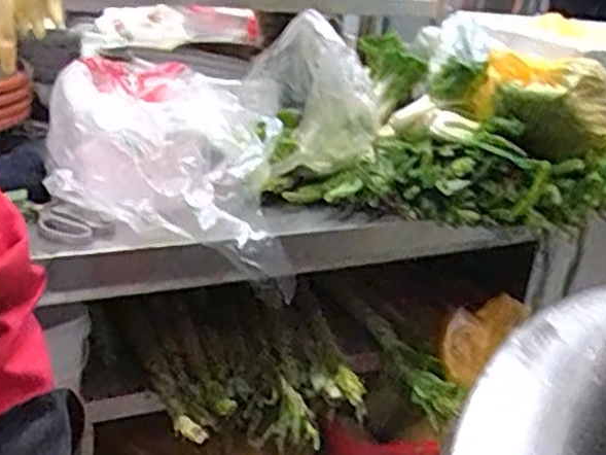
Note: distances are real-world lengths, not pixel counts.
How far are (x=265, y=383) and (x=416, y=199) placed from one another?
0.387 m

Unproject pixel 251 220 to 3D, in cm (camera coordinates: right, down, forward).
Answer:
(-7.6, -1.0, 110.8)

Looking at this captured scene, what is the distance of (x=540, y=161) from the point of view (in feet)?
3.676

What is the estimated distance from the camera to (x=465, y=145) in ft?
3.876

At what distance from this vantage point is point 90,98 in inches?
40.90

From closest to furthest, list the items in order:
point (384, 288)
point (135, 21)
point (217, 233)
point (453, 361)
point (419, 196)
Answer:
point (217, 233) → point (419, 196) → point (453, 361) → point (384, 288) → point (135, 21)

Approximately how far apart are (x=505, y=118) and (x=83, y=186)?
63.6 centimetres

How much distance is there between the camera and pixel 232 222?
42.39 inches

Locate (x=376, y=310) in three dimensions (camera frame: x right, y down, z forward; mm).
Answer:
(142, 161, 1463)

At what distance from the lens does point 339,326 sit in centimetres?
151.4

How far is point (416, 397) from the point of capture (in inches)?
53.59

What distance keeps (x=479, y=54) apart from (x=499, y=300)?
41.6 centimetres

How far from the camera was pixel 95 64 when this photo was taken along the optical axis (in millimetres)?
1174

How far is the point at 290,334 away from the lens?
1323 mm

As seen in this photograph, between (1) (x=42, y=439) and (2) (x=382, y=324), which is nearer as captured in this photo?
(1) (x=42, y=439)

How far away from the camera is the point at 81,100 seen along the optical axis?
1.039 m

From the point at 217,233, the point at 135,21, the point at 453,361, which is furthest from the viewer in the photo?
the point at 135,21

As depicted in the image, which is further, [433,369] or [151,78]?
[433,369]

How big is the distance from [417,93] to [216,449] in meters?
0.727

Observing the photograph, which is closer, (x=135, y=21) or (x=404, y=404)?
(x=404, y=404)

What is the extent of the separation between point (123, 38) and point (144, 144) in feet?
3.824

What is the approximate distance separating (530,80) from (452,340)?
0.466 metres

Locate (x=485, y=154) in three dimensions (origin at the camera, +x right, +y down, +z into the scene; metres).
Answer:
(0.282, -0.112, 1.168)
